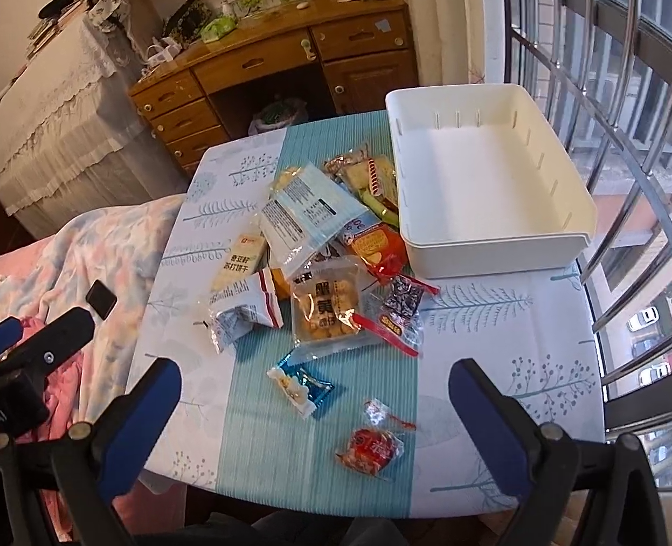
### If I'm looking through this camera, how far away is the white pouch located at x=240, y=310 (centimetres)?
38.1 cm

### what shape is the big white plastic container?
It's a rectangular open-topped box with rounded corners.

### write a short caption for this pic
Packaged snacks piled beside an empty bin

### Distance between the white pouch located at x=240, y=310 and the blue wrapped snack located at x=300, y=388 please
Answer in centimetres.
11.8 cm

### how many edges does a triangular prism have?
A triangular prism has nine edges.

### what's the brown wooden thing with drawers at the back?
a desk

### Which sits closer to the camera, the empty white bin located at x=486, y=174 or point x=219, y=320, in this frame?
point x=219, y=320

